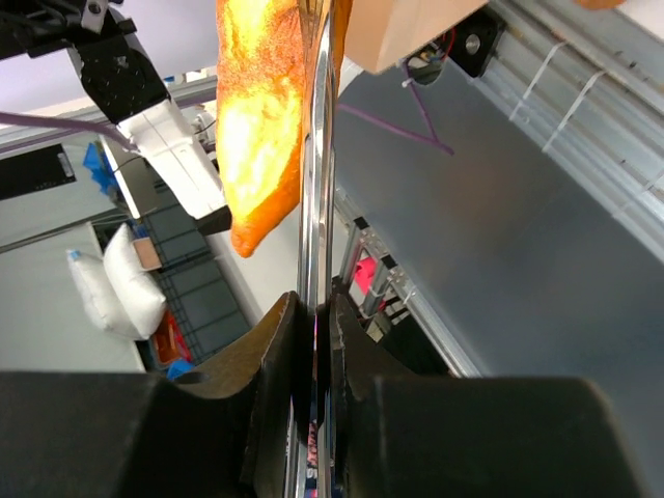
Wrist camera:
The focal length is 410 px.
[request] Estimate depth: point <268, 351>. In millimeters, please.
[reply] 90 millimetres.
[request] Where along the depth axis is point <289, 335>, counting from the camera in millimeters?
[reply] 111 millimetres.
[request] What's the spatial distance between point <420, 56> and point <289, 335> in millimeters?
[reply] 535 millimetres.
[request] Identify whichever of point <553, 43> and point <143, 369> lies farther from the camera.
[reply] Point <143, 369>.
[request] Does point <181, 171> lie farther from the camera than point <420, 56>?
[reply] No.
